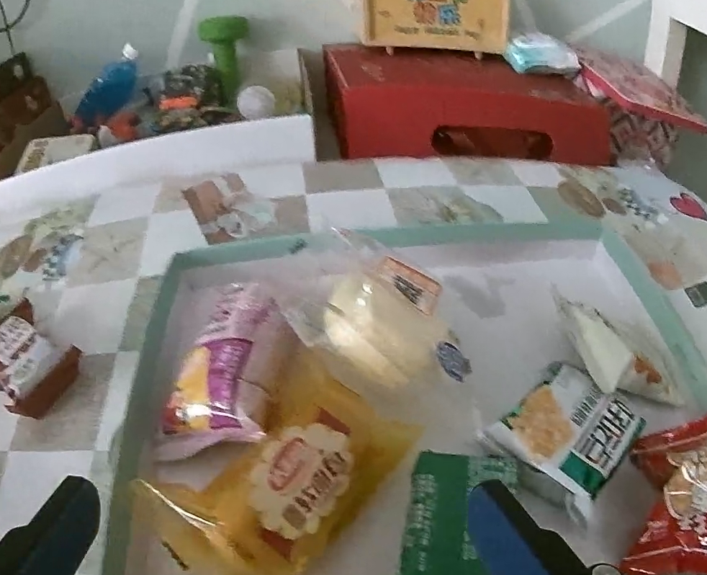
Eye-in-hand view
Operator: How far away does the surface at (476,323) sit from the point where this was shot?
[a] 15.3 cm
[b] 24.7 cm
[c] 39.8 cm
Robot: b
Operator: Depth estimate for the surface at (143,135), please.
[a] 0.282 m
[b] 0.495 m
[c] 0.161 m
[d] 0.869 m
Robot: b
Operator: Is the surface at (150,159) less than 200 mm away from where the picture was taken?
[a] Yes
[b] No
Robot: b
